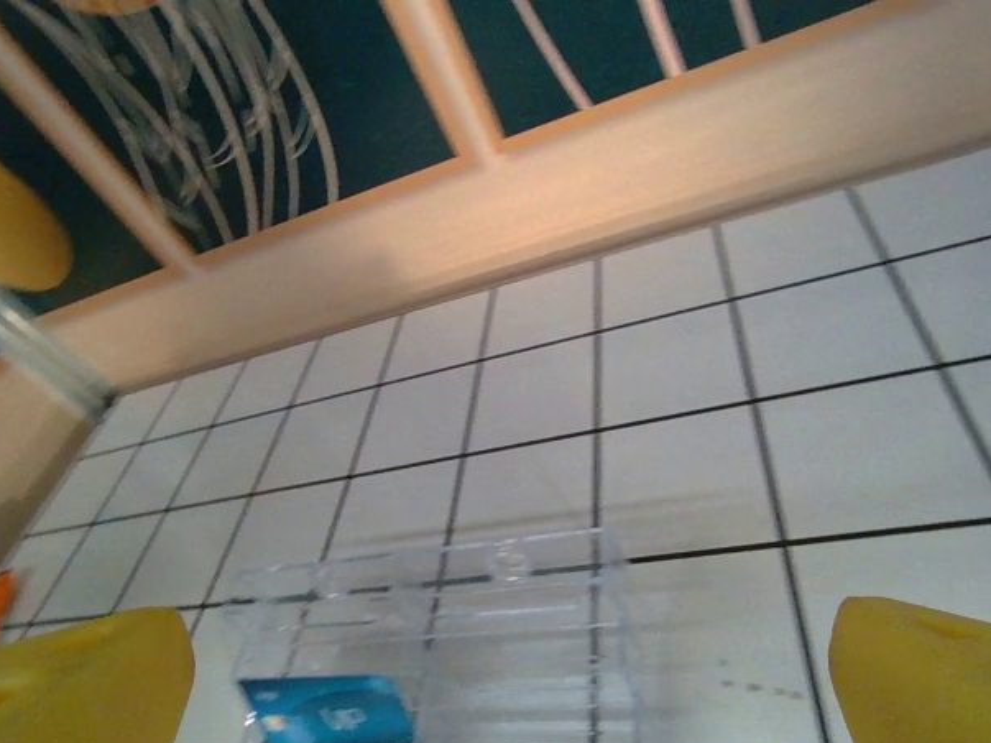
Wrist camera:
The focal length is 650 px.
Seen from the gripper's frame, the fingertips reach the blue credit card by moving 8.5 centimetres left, 19.6 centimetres down and 13.6 centimetres forward.
